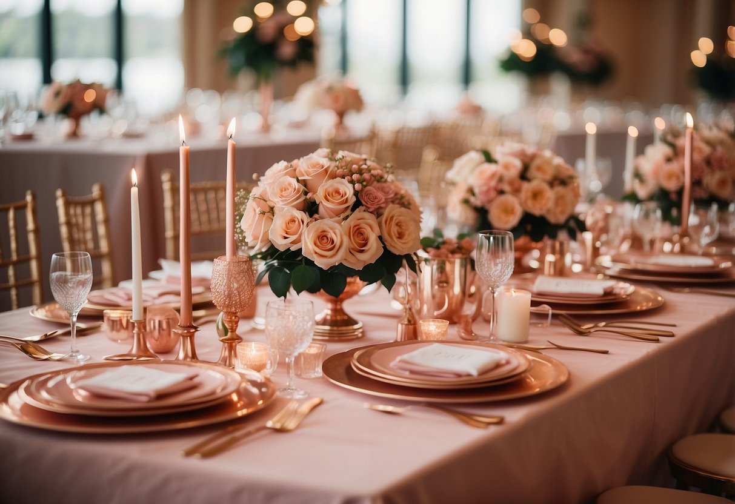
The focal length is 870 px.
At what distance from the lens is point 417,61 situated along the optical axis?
13.2 m

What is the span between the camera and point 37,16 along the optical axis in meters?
7.79

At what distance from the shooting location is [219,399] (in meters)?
1.25

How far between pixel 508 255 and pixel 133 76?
7843 millimetres

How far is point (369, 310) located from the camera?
6.58 feet

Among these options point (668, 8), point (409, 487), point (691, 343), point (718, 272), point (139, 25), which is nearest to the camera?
point (409, 487)

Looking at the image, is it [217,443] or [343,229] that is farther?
[343,229]

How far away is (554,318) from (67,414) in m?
1.10

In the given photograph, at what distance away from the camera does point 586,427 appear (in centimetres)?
143

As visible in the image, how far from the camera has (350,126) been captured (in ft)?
22.2

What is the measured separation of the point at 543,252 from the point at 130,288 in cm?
109

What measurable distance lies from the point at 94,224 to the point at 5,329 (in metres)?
2.69

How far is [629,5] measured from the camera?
50.8ft

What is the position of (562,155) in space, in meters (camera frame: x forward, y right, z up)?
(7.02, 1.57, 0.77)

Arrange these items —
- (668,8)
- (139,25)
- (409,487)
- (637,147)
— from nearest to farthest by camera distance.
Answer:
(409,487), (637,147), (139,25), (668,8)

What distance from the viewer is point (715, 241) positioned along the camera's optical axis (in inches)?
120

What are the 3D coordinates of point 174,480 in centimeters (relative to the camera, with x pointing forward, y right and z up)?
(108, -24, -28)

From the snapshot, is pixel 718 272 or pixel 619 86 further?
pixel 619 86

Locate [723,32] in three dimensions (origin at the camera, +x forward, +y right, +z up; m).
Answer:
(14.65, 5.97, 3.69)

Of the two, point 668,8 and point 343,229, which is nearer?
point 343,229

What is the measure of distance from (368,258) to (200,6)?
8.46 m

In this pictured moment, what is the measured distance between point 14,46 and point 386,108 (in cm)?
339

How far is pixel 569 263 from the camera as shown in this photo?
2391 millimetres
